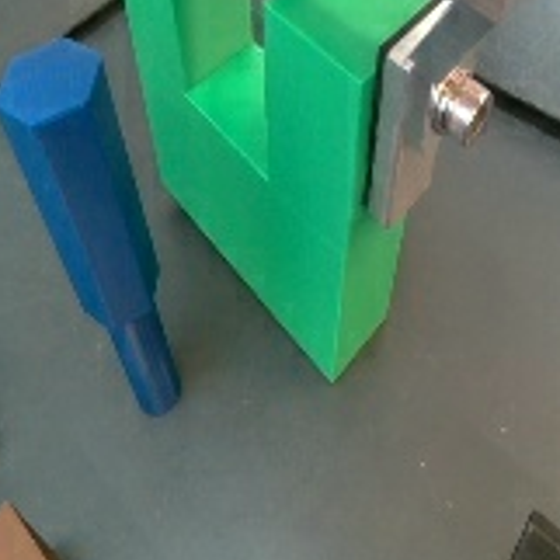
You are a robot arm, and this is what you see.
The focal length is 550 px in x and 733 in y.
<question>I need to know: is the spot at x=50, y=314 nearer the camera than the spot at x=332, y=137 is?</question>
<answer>No.</answer>
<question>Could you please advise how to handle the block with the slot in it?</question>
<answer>Grip it gently by its flat sides.</answer>
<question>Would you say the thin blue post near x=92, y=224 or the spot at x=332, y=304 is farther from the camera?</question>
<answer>The spot at x=332, y=304.</answer>
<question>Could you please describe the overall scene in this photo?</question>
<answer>A blue hexagonal peg with a narrower round end stands to the left of a green block with a slot in it, on a dark grey surface. A silver metal piece with a bolt is against the right side of the green block. Parts of other objects are visible at the edges of the picture.</answer>
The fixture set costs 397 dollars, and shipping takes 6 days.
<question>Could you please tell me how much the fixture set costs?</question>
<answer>The fixture set costs 397 dollars.</answer>
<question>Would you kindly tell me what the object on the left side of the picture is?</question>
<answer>It is a blue hexagonal peg with a narrower round lower end.</answer>
